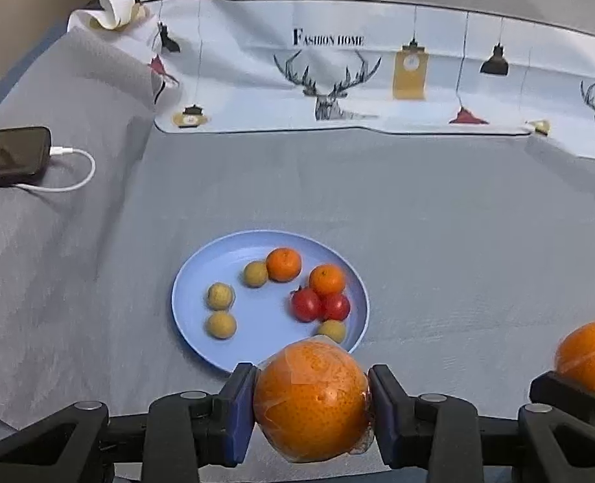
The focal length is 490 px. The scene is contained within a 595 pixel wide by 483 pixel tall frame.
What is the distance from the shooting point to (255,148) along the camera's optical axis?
27.90 inches

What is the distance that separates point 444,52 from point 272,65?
1.012 ft

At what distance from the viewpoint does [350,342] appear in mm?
451

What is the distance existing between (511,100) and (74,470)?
0.951m

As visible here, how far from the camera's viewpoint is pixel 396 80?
828mm

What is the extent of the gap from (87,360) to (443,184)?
0.528 metres

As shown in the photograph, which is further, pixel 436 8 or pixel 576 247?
pixel 436 8

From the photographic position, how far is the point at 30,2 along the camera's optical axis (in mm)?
856

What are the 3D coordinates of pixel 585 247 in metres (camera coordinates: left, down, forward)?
(-0.413, 0.006, 0.606)

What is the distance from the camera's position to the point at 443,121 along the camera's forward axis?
0.800 m

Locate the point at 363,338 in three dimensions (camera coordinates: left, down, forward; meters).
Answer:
(-0.066, 0.098, 0.476)

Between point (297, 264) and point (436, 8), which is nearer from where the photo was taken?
point (297, 264)

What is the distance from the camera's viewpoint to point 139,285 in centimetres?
49.0

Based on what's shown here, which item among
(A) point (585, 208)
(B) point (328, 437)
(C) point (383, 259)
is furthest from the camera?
(A) point (585, 208)

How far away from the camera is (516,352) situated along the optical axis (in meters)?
0.472

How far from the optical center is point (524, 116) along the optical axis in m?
0.828

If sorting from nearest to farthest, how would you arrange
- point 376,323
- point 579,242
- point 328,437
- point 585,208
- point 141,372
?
point 328,437, point 141,372, point 376,323, point 579,242, point 585,208

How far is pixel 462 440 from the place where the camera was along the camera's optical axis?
80 millimetres

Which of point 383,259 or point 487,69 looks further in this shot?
point 487,69

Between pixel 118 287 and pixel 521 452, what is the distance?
462 millimetres

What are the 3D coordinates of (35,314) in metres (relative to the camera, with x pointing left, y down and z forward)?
(0.208, 0.056, 0.340)

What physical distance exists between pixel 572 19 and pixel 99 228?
2.894 feet

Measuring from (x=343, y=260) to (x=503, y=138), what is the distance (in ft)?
1.498
